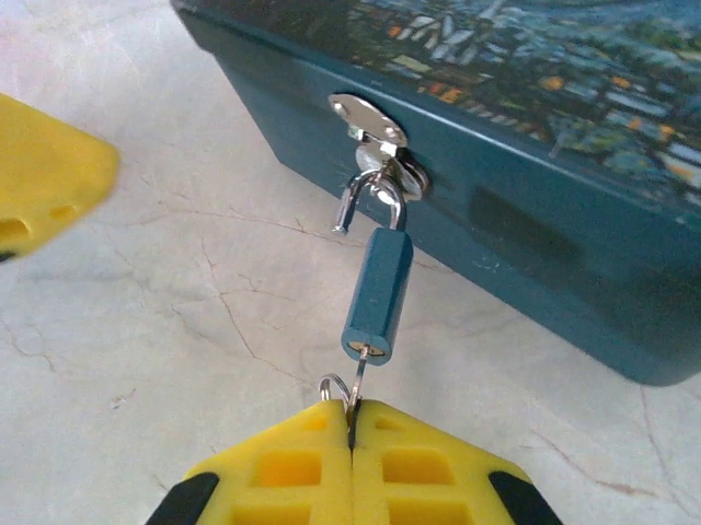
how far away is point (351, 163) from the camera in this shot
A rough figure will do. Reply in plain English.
Close to 128 mm.

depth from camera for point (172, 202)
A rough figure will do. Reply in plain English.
Its depth is about 197 mm.

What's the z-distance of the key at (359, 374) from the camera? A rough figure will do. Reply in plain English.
It's about 92 mm away.

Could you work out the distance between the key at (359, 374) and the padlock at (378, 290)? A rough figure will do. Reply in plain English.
That's roughly 19 mm.

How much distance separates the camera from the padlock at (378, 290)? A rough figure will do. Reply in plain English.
Somewhere near 91 mm.

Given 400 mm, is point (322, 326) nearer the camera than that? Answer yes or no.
Yes.

